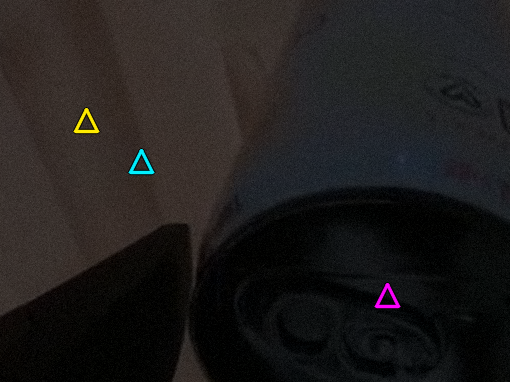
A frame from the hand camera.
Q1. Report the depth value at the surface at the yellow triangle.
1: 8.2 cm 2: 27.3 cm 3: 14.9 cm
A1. 2

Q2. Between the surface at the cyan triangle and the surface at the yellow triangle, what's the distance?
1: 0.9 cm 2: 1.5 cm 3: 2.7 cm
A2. 3

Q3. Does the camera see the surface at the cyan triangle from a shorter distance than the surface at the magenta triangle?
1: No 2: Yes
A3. 1

